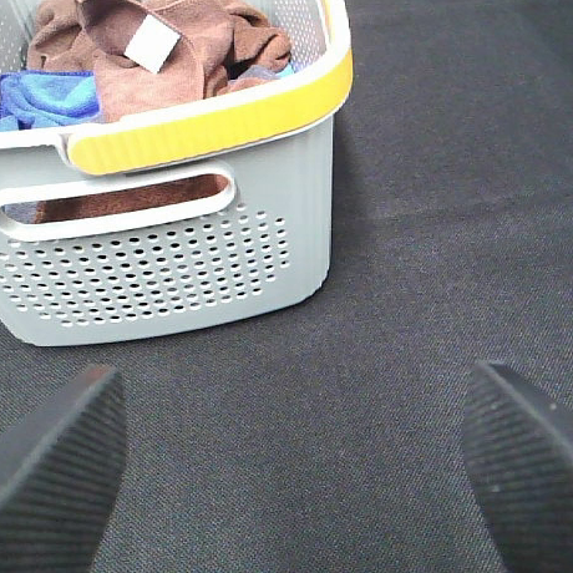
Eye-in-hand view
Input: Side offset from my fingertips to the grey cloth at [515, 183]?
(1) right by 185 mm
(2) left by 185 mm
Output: (1)
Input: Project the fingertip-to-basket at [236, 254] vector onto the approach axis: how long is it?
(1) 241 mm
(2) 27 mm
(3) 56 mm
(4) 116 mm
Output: (1)
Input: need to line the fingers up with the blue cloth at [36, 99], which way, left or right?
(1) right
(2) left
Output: (2)
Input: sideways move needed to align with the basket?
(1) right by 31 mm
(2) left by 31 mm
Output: (2)
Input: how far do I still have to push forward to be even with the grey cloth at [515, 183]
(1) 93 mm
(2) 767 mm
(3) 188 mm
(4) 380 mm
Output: (4)
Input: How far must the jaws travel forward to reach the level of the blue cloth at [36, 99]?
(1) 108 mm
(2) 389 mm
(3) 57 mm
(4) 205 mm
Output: (2)
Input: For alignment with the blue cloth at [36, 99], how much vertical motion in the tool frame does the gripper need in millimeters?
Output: Up by 9 mm.
